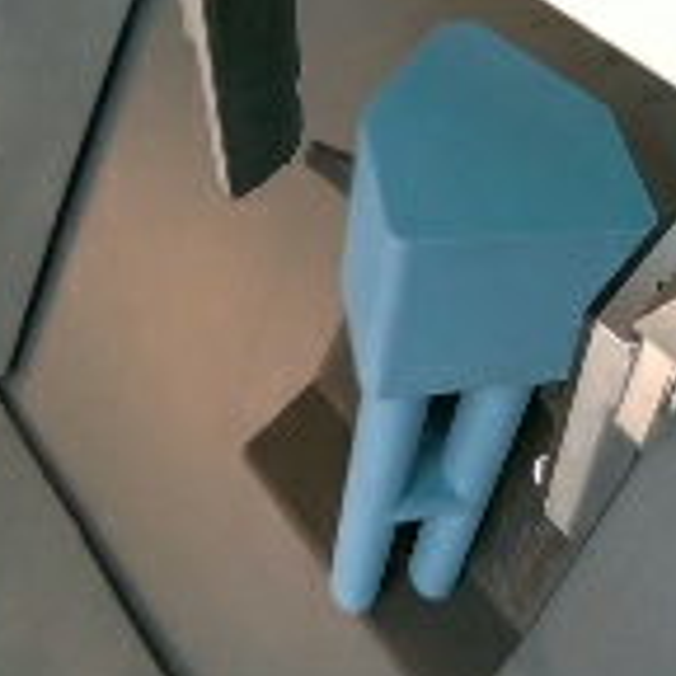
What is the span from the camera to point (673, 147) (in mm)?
251

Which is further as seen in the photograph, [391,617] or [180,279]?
[180,279]

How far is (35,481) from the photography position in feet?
1.38

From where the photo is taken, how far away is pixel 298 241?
0.33m

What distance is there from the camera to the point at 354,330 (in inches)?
7.27

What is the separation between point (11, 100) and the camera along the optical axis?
0.39m

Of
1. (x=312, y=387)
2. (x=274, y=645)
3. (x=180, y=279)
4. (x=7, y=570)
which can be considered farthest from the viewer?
(x=7, y=570)

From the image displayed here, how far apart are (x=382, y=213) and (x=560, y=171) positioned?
0.04 meters

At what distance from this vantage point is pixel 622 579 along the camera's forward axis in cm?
25.8

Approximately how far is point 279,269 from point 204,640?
147 millimetres

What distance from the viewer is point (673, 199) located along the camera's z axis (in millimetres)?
251

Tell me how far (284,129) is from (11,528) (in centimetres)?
31.6

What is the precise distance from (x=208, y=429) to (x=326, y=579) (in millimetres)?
84

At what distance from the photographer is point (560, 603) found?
0.27 metres

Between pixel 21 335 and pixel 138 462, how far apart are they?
111mm

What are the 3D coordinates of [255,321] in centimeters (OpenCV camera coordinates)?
(-3.8, -0.5, 34.7)

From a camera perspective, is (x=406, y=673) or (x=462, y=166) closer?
(x=462, y=166)

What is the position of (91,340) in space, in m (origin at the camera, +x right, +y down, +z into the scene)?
(-0.134, 0.002, 0.406)

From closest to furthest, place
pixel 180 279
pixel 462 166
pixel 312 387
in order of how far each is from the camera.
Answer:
1. pixel 462 166
2. pixel 312 387
3. pixel 180 279

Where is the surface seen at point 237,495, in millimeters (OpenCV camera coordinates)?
(-49, 57, 354)

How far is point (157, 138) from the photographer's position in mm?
379

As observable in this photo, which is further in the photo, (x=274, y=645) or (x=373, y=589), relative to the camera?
(x=274, y=645)

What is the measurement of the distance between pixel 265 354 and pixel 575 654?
168 mm
